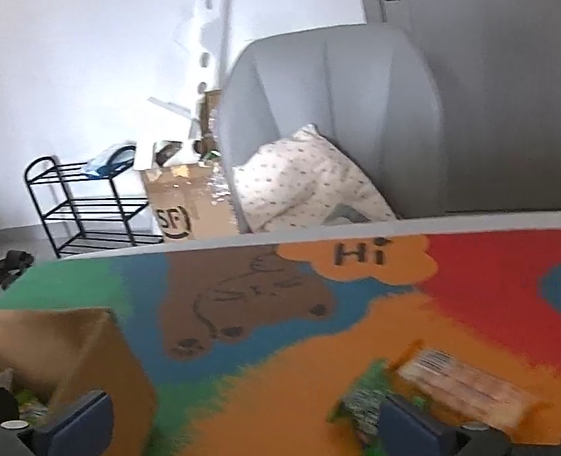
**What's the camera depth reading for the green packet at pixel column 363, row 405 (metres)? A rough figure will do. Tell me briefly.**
The depth is 0.3 m.

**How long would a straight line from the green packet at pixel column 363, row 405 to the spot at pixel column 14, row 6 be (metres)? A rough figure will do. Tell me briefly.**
It's about 2.5 m.

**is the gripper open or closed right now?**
open, with its fingers wide apart

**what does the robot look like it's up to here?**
it seems to be picking up small snack-like packets, probably to put them in the cardboard box.

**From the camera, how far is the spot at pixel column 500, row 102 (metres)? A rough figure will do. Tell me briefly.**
About 1.8 m.

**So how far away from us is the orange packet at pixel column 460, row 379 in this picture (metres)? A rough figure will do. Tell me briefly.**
About 0.3 m from the camera.

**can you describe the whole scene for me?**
a colourful table or mat with a cartoon bear and the word 'hi' on it has a cardboard box at the left and a couple of small packets at the lower right. behind it is a grey chair with a patterned white cushion or cloth on it. further back there's a black rack and a cardboard box against a pale wall.

